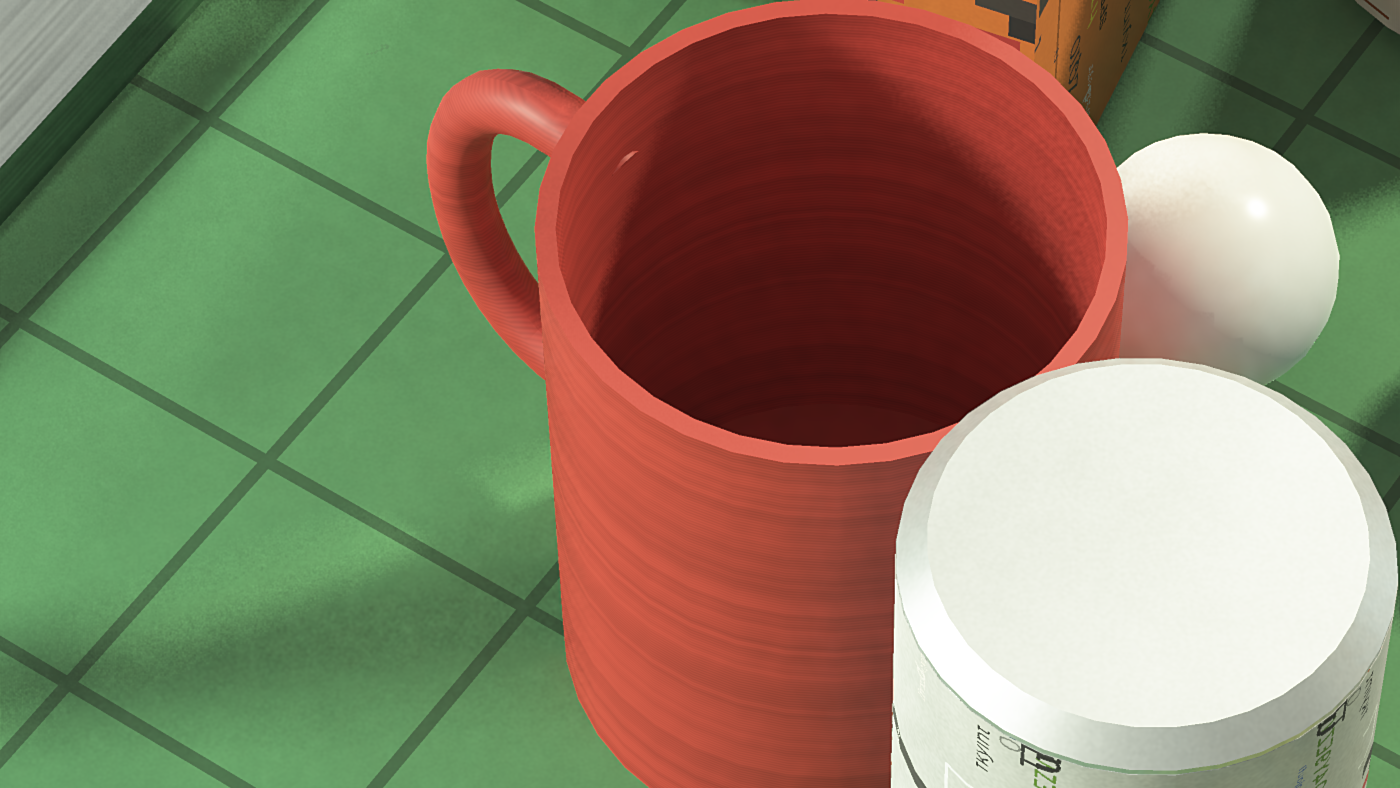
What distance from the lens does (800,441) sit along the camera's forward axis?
32.85 inches

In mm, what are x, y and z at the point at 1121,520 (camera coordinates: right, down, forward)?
(55, 17, 680)

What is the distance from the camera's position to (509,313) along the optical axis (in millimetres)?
816

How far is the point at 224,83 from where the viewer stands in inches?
34.90

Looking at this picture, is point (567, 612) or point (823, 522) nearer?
point (823, 522)

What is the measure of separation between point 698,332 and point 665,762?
7.0cm

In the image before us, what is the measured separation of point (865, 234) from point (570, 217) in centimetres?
6.6

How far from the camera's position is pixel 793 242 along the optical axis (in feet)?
2.637

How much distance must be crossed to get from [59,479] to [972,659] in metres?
0.220

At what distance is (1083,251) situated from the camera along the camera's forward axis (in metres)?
0.762

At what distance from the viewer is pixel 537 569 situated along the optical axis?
0.825 metres

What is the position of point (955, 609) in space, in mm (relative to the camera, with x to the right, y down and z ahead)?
(33, 28, 672)

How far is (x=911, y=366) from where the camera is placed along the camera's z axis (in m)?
0.827

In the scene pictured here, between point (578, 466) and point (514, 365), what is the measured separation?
0.334 ft

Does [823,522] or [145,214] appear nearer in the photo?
[823,522]

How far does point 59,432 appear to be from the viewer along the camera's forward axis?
843mm

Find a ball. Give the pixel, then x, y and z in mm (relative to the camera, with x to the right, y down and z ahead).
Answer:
[1224,257], at (82, -21, 811)
